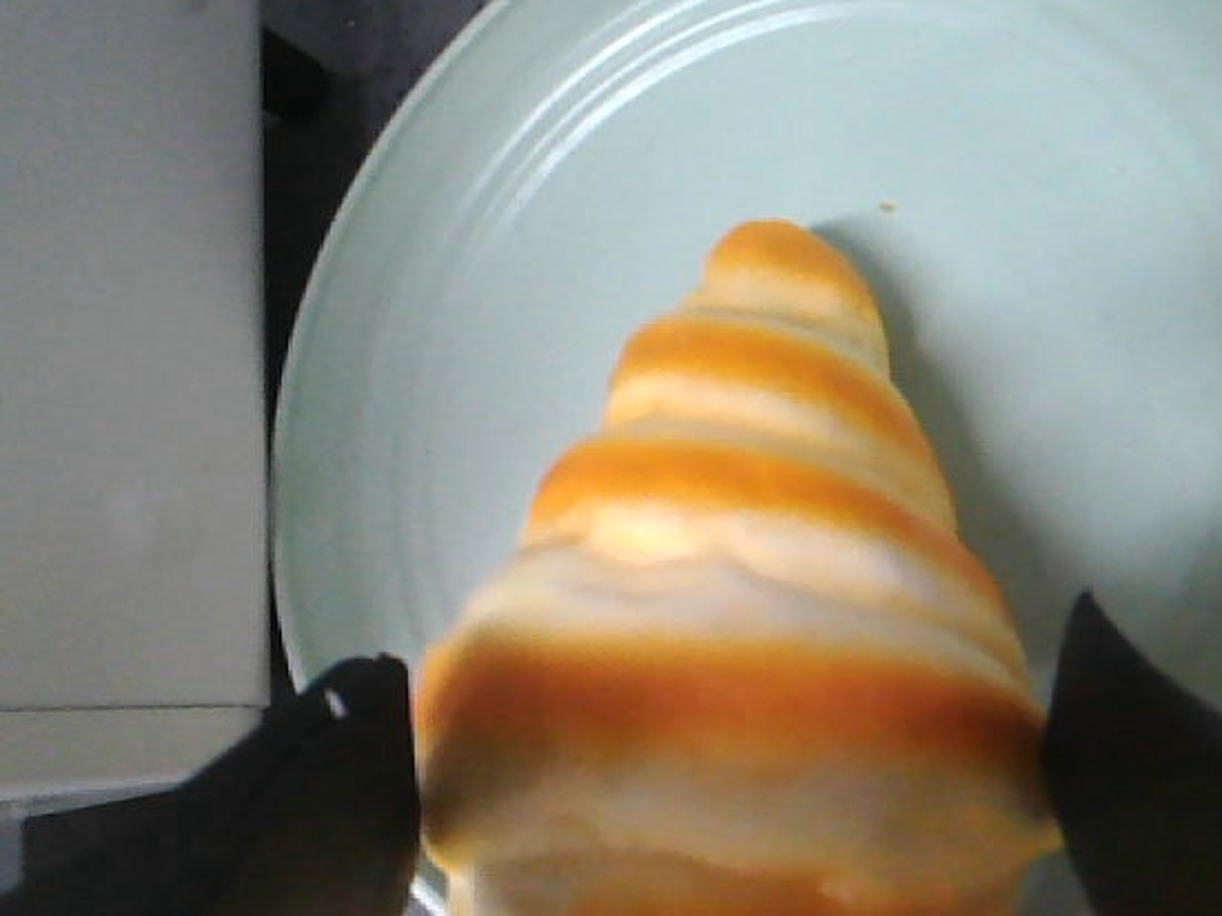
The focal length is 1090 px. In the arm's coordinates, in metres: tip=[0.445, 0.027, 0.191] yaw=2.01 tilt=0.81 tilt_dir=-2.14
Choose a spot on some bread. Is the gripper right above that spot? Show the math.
Bread: pixel (726, 724)
Going straight down, the gripper lands at: (731, 731)
Offset right in the picture ≈ 0.004 m
Offset up in the picture ≈ 0.000 m
Picture right, in the arm's axes = (cos(yaw), sin(yaw)) = (cos(2.01), sin(2.01)) = (-0.425, 0.905)
Picture up, in the arm's axes = (-sin(yaw), cos(yaw)) = (-0.905, -0.425)
Move = offset right × picture right + offset up × picture up = 0.004 × (-0.425, 0.905) + 0.000 × (-0.905, -0.425) = (-0.002, 0.004) m
New position = tip + move = (0.445, 0.027) + (-0.002, 0.004) = (0.443, 0.031) m
Distance to move = √((-0.002)² + 0.004²) = 0.004 m
Lined up (within 0.02 m)? 0.004 < 0.02, so yes
